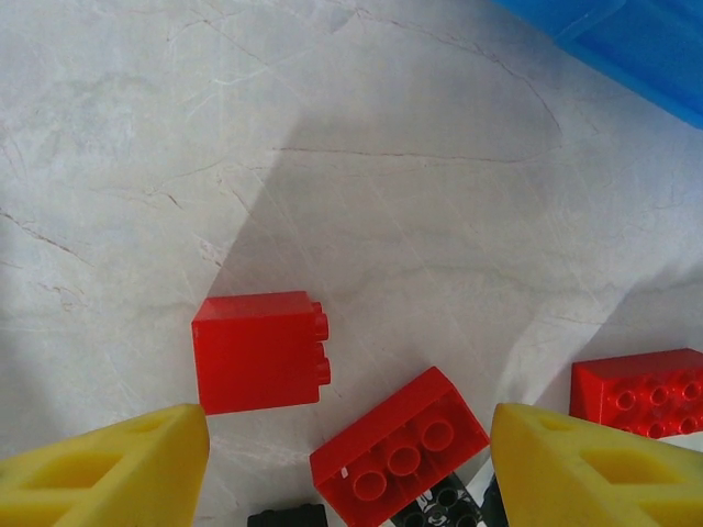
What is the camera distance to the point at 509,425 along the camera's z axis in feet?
0.275

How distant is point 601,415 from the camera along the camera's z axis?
0.180 m

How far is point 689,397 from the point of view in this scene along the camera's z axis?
0.182 meters

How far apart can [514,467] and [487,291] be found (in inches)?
4.25

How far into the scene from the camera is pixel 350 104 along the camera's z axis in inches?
6.31

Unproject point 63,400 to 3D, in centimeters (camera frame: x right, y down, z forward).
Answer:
(-10.5, 5.0, 15.9)

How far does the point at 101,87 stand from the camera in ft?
0.474

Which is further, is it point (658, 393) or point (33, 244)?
point (658, 393)

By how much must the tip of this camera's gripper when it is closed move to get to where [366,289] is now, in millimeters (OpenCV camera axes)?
(8, -25, 80)

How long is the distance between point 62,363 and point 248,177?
97 mm

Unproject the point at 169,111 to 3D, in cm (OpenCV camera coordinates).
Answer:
(-6.1, -5.4, 15.0)

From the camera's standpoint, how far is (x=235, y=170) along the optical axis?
0.157 m

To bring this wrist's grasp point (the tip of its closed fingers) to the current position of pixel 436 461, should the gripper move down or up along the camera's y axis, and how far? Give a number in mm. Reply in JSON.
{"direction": "down", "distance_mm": 42}

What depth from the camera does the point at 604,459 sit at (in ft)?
0.230

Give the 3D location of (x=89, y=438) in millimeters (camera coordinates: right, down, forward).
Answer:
(-44, 30, 73)

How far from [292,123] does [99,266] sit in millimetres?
87

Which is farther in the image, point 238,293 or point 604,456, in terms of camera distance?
point 238,293

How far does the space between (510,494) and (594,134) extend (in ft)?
0.513

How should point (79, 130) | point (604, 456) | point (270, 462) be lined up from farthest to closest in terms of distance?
point (270, 462) > point (79, 130) > point (604, 456)

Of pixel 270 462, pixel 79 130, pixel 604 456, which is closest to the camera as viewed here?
pixel 604 456

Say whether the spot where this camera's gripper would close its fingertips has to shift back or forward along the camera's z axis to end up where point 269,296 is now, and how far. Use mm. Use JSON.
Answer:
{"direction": "forward", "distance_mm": 68}

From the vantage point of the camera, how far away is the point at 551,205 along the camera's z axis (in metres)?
0.181

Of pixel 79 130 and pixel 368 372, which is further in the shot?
pixel 368 372

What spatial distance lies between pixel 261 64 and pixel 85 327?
4.52 inches

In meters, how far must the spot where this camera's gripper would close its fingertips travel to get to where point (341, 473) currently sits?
0.083

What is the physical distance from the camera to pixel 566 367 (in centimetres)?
19.5

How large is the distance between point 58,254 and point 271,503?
0.129 meters
